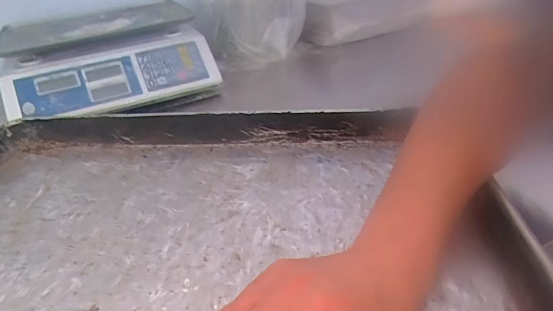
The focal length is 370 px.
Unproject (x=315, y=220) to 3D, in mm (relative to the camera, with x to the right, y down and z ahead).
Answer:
(39, 66, 369)

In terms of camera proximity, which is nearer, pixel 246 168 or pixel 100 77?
pixel 246 168

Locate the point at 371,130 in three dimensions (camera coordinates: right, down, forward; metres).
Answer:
(0.124, -0.032, 0.490)

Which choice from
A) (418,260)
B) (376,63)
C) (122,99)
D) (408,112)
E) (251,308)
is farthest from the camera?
(376,63)

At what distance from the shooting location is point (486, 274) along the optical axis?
11.76 inches

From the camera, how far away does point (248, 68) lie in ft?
2.699

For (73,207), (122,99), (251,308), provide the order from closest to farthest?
(251,308)
(73,207)
(122,99)

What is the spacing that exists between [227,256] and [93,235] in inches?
5.83

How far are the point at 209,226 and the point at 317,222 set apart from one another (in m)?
0.110

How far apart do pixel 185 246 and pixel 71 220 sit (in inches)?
5.69

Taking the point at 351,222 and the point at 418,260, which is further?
the point at 351,222

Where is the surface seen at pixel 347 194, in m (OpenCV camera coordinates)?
(0.077, 0.042, 0.398)

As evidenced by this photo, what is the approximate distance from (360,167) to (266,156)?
0.392ft

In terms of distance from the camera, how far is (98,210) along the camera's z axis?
40.1cm

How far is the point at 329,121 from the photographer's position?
1.608ft

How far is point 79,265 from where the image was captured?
1.099 feet

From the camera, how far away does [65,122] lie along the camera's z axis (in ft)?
1.705

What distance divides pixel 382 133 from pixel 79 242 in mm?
382

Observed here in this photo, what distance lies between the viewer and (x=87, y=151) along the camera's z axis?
51.2 cm

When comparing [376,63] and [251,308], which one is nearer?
[251,308]

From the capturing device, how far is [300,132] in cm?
49.5

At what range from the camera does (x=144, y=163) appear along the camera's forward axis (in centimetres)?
48.0

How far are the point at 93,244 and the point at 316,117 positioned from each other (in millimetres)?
306
